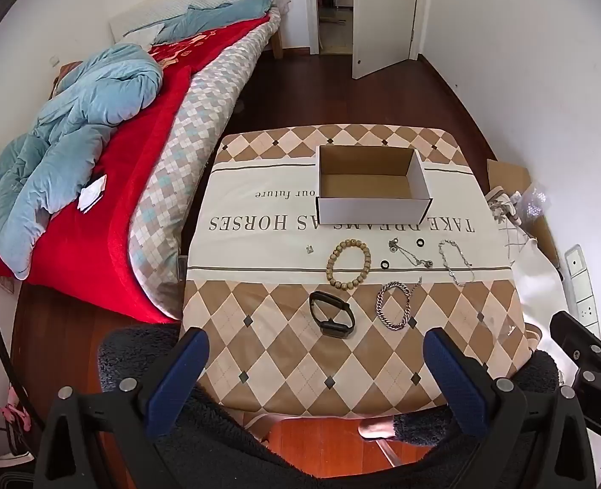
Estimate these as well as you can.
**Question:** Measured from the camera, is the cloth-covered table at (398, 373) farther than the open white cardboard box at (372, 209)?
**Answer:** No

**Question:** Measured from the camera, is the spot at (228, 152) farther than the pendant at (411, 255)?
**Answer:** Yes

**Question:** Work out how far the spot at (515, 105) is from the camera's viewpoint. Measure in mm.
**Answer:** 735 mm

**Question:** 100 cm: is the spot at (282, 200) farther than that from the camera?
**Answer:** No

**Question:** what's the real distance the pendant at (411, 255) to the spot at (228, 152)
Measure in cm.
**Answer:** 44.4 cm

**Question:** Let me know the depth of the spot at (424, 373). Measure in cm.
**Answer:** 30.4 cm

